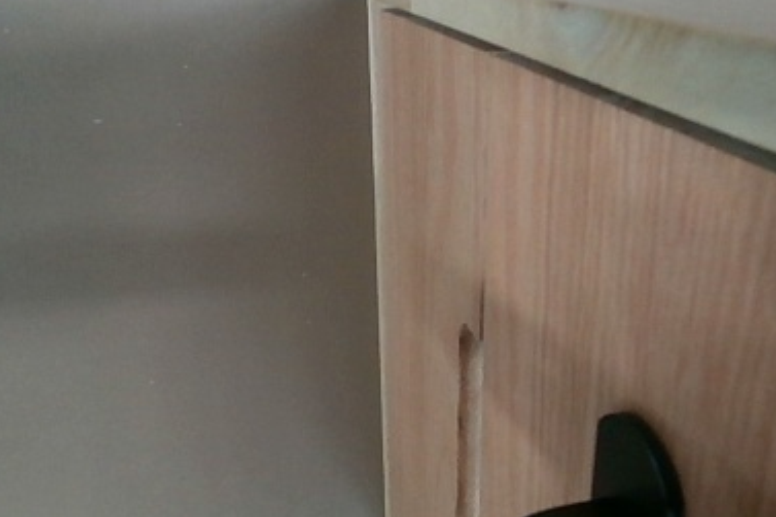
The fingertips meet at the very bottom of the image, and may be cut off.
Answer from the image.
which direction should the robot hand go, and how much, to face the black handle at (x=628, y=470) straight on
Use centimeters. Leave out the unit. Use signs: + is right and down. (+6.8, -1.1)
